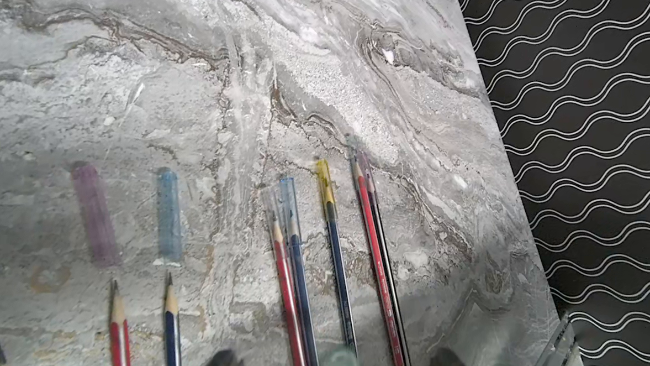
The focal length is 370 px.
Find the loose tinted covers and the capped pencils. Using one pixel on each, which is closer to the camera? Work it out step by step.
Loose tinted covers: at (95, 214), depth ≈ 17.7 cm
Capped pencils: at (335, 239), depth ≈ 28.4 cm
Compare the depths: 17.7 < 28.4
Answer: loose tinted covers
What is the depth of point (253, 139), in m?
0.26
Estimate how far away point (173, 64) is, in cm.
23.3
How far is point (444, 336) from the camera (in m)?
0.36
